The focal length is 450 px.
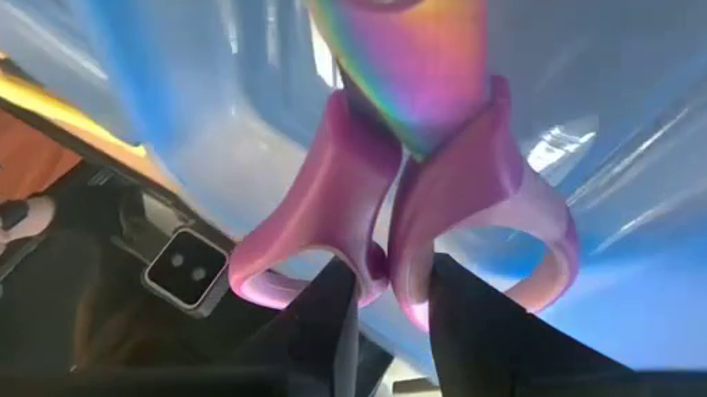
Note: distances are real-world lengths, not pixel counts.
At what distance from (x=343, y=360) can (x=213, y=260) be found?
0.26m

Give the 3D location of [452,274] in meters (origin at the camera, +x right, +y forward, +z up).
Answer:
(0.019, 0.085, -0.014)

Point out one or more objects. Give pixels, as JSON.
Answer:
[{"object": "purple-handled scissors", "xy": [395, 150]}, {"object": "iridescent blades", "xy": [395, 25]}]

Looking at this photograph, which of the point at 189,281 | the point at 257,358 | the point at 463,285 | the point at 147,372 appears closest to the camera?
the point at 147,372

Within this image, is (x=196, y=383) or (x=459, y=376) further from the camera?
(x=459, y=376)

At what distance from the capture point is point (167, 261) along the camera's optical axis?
295mm

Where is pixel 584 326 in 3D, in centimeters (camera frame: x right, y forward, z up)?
(8.6, 16.8, -4.8)

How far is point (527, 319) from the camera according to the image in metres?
0.07

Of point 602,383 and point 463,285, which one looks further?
point 463,285

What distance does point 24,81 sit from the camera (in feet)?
0.95

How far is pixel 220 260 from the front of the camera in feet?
0.97

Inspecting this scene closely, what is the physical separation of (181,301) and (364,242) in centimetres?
23.4

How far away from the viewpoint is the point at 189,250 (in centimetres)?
29.9

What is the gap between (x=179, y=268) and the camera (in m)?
0.29

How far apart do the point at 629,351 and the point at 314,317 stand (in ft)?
0.50

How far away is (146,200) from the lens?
327mm

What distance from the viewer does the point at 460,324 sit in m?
0.07

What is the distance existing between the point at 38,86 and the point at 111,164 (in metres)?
0.07
